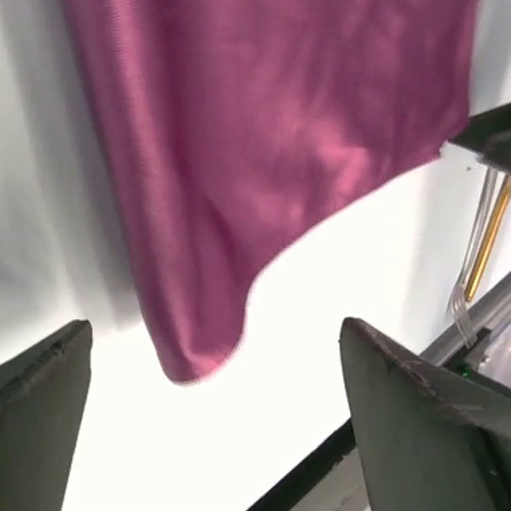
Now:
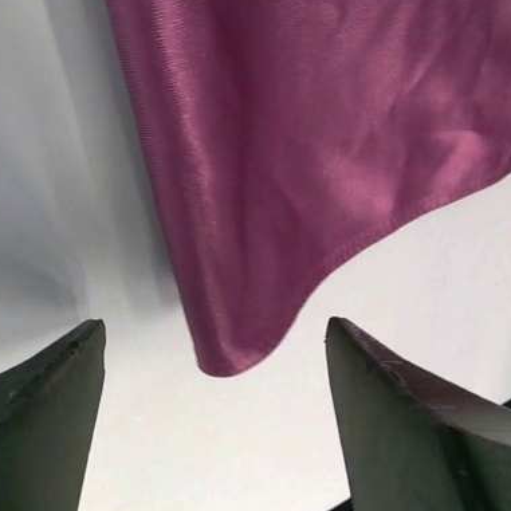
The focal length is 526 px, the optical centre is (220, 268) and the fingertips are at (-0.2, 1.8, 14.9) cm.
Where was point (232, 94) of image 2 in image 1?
[172, 123]
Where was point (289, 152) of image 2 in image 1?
[218, 171]
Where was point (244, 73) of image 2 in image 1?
[182, 104]
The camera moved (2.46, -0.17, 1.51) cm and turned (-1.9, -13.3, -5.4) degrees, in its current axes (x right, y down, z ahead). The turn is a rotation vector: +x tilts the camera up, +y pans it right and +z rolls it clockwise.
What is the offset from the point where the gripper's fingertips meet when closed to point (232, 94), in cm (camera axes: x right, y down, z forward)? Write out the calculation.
In image 1: (172, 123)
Lens distortion: small
With the camera's turn undone = (172, 123) rotated by (1.9, 13.3, 5.4) degrees = (310, 104)
Parallax in x = 310 − 232 = 78 px
Pixels from centre = 310 − 220 = 90 px
Depth = (focal length × move right − pixels from centre × move ahead) ÷ parallax = (526 × 2.46 − 90 × 1.51) ÷ 78 = (1293.96 − 135.9) ÷ 78 = 1158.06 ÷ 78 = 14.8 cm
Right of the camera = (x − centre x) × depth ÷ focal length = (232 − 220) × 14.8 ÷ 526 = 0.3 cm
Down from the camera = (y − centre y) × depth ÷ focal length = (94 − 268) × 14.8 ÷ 526 = -4.9 cm
From the fingertips = (right, down, depth) − fingertips = (0.3, -4.9, 14.8) − (-0.2, 1.8, 14.9) = (0.5, -6.7, -0.1) cm
Between the fingers? no
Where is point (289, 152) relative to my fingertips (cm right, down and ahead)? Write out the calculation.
In image 1: (218, 171)
Lens distortion: small
With the camera's turn undone = (218, 171) rotated by (1.9, 13.3, 5.4) degrees = (353, 156)
Parallax in x = 353 − 289 = 64 px
Pixels from centre = 353 − 220 = 133 px
Depth = (focal length × move right − pixels from centre × move ahead) ÷ parallax = (526 × 2.46 − 133 × 1.51) ÷ 64 = (1293.96 − 200.83) ÷ 64 = 1093.13 ÷ 64 = 17.1 cm
Right of the camera = (x − centre x) × depth ÷ focal length = (289 − 220) × 17.1 ÷ 526 = 2.2 cm
Down from the camera = (y − centre y) × depth ÷ focal length = (152 − 268) × 17.1 ÷ 526 = -3.8 cm
From the fingertips = (right, down, depth) − fingertips = (2.2, -3.8, 17.1) − (-0.2, 1.8, 14.9) = (2.4, -5.6, 2.2) cm
Between the fingers? no
